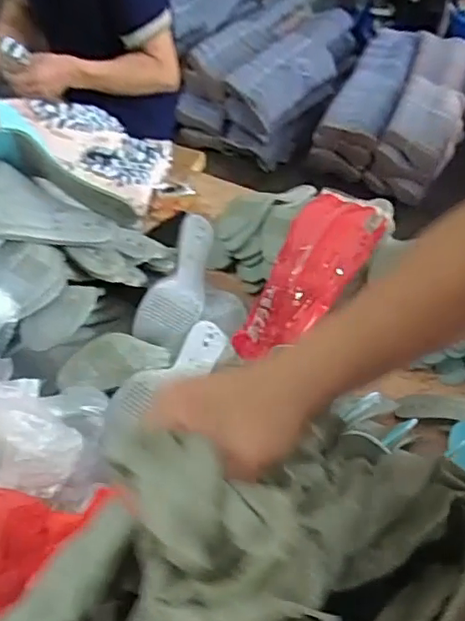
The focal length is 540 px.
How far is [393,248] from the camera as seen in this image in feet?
3.383

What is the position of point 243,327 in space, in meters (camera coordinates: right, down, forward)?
(0.025, 0.041, 0.921)

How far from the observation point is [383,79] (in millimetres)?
2316

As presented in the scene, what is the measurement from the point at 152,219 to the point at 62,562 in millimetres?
937

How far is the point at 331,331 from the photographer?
32.8 cm

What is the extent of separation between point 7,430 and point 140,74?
1.187 meters

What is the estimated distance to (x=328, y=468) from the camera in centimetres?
31.4

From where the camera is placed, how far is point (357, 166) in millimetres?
2415

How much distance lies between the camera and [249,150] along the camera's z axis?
257.5 centimetres

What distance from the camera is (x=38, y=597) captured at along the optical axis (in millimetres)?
309

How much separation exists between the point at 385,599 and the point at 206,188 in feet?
3.330

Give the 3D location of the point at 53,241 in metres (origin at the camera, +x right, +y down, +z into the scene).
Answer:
(-0.228, -0.071, 0.811)

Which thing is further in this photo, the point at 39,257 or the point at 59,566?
the point at 39,257

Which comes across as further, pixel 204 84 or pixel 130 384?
pixel 204 84

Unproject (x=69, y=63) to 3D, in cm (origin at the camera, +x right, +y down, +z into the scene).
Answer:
(-34.6, -51.1, 149.9)

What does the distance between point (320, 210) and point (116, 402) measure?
1.682ft

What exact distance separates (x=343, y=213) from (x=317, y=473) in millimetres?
713

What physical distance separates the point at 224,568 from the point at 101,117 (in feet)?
3.735

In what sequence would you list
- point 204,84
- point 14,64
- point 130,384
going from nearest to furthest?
1. point 130,384
2. point 14,64
3. point 204,84

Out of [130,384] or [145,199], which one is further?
[145,199]

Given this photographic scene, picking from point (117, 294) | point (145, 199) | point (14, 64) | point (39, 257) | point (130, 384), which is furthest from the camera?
point (14, 64)

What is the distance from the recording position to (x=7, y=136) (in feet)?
2.646

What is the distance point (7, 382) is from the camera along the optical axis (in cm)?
61.6
